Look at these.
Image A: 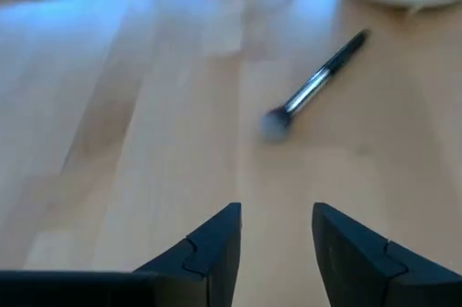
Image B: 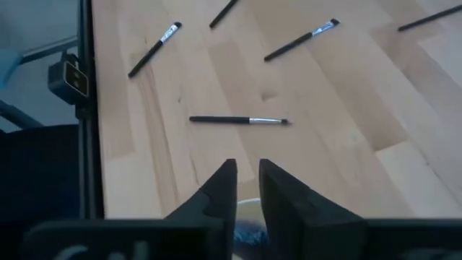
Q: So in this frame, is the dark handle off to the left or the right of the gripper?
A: left
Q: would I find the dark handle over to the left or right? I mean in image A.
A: right
